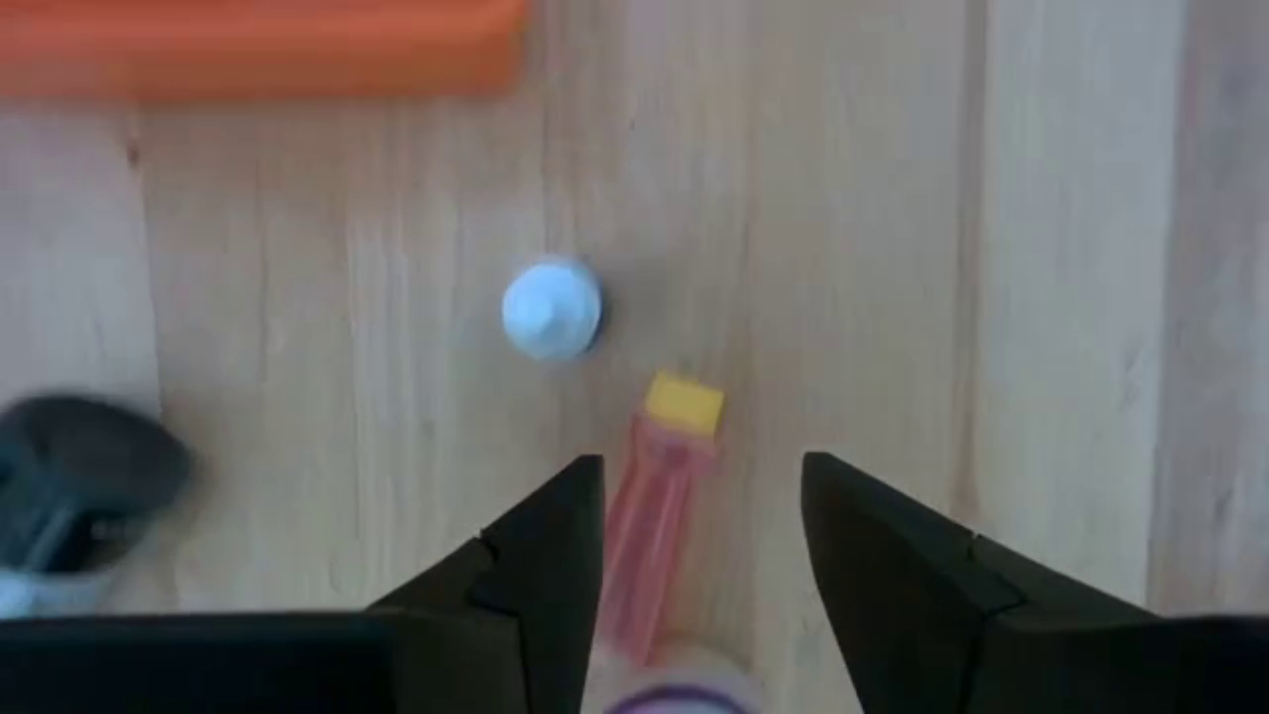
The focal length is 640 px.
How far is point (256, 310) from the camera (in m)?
0.139
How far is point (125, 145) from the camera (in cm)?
13.5
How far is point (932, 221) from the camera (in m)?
0.132
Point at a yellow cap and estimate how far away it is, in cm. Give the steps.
Location: (685, 405)
Endpoints: (649, 393), (719, 416)
Size in pixels = √((719 − 649)² + (416 − 393)²) = 74 px
True size ≈ 1.5 cm
Depth = focal length × true size / size in pixels = 640 × 1.5 / 74 = 13.0 cm
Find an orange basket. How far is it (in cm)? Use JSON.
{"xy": [133, 66], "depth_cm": 13.0}
